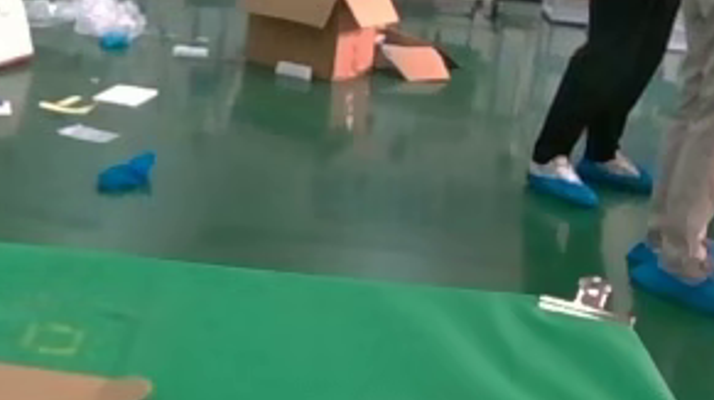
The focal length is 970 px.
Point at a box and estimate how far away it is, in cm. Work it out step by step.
Pixel: (300, 25)
Opposite edges: (248, 22), (375, 36)
Apparent span = √((375 - 248)² + (36 - 22)²) = 128 px
True span ≈ 59.3 cm
Distance = focal length · true span / apparent span = 970 · 59.3 / 128 = 449.4 cm
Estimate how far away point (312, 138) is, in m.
3.644
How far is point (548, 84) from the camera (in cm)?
472.3
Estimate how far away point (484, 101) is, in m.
4.338
